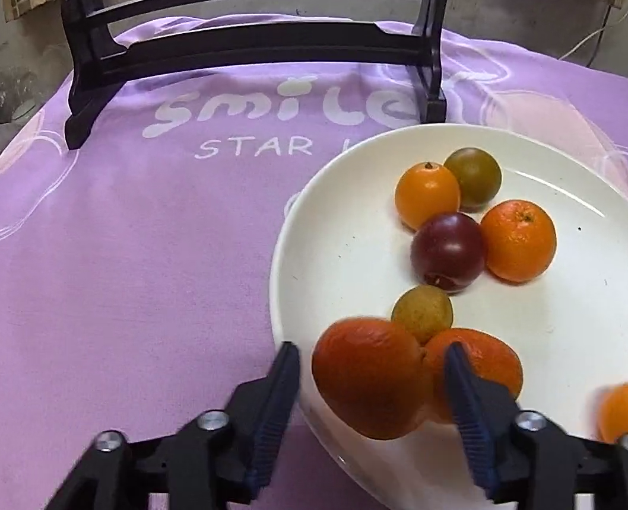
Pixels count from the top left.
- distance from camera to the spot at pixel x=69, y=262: 205 millimeters
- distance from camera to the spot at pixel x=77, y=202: 235 millimeters
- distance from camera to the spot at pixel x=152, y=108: 310 millimeters
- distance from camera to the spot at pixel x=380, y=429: 115 millimeters
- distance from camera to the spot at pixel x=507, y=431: 68 millimeters
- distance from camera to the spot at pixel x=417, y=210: 188 millimeters
